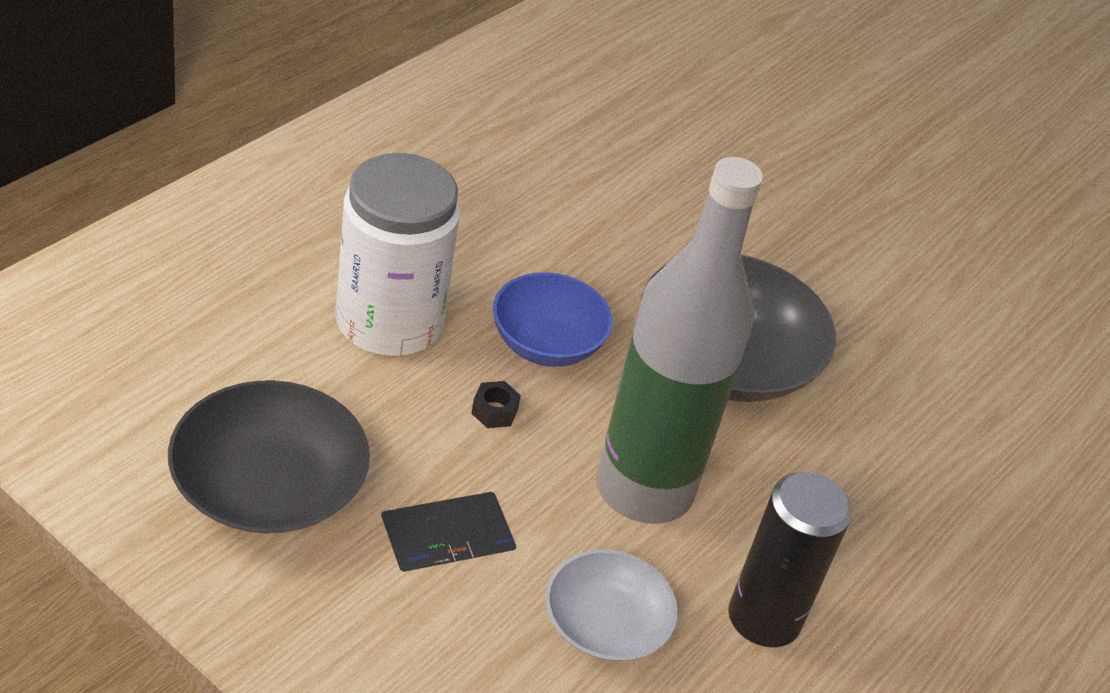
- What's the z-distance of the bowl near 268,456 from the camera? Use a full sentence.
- The bowl near 268,456 sits 114.7 centimetres from the camera.
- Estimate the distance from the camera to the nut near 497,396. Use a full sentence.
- The camera is separated from the nut near 497,396 by 121.9 centimetres.
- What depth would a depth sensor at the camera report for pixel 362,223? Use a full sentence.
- Seen from the camera, pixel 362,223 lies at a depth of 115.7 centimetres.
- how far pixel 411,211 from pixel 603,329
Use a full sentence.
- A straight line from pixel 411,211 to pixel 603,329 would be 20.1 centimetres long.
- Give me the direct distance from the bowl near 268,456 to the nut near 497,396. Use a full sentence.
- Between the bowl near 268,456 and the nut near 497,396, the distance is 18.3 centimetres.
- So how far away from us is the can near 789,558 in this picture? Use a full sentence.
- Measured from the camera, the can near 789,558 is 102.7 centimetres away.
